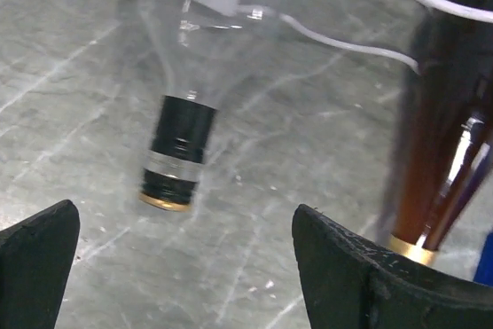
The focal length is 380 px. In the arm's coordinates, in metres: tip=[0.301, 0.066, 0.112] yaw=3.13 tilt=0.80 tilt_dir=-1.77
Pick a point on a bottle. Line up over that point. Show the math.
Bottle: pixel (489, 63)
Going straight down, the gripper lands at: (171, 192)
Gap right in the image ≈ 0.180 m
Gap up in the image ≈ 0.071 m
Image right, in the arm's axes = (cos(yaw), sin(yaw)) = (cos(3.13), sin(3.13)) = (-1.000, 0.012)
Image up, in the arm's axes = (-sin(yaw), cos(yaw)) = (-0.012, -1.000)
Move = gap right · image right + gap up · image up = 0.180 · (-1.000, 0.012) + 0.071 · (-0.012, -1.000) = (-0.181, -0.069) m
New position = tip + move = (0.301, 0.066) + (-0.181, -0.069) = (0.120, -0.003) m
Length of the move = √((-0.181)² + (-0.069)²) = 0.194 m
Lined up to begin with (within 0.02 m)? 0.194 ≥ 0.02, so no
